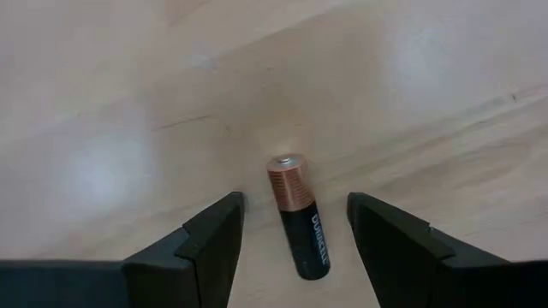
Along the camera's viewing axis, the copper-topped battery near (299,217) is 10 cm out.
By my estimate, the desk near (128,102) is 9 cm from the camera.
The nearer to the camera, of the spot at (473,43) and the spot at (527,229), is the spot at (473,43).
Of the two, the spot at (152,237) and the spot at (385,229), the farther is the spot at (152,237).
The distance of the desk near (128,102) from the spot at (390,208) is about 9 cm.
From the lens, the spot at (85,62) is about 9 cm away.
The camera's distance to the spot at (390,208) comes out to 9 cm.
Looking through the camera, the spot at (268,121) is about 10 cm away.
